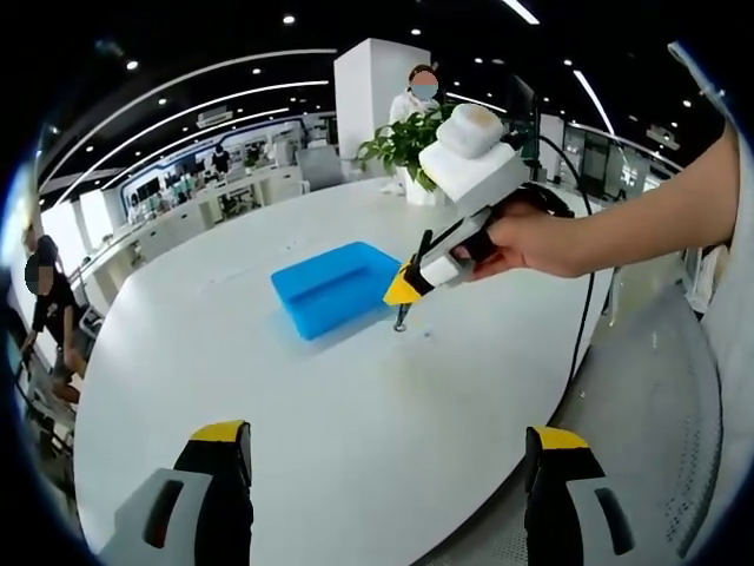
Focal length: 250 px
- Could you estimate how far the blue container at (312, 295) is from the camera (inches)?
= 15
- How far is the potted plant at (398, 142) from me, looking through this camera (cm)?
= 62
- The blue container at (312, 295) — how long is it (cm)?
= 19
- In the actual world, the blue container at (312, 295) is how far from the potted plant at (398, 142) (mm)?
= 539
